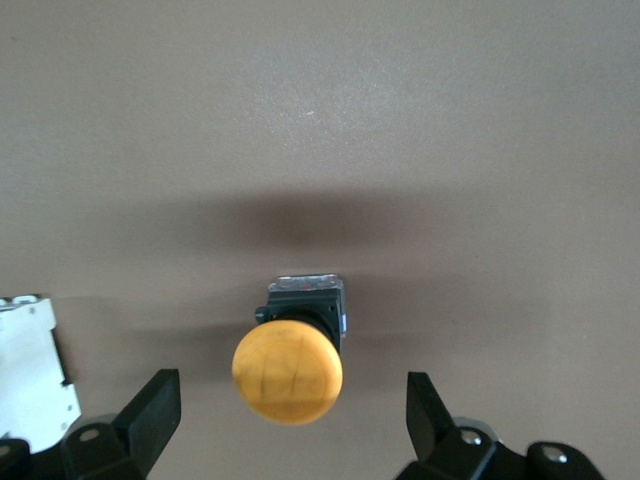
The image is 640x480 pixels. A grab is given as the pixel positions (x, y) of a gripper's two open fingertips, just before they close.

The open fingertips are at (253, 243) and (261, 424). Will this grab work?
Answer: Yes

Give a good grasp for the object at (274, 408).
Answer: [[220, 326], [364, 351]]

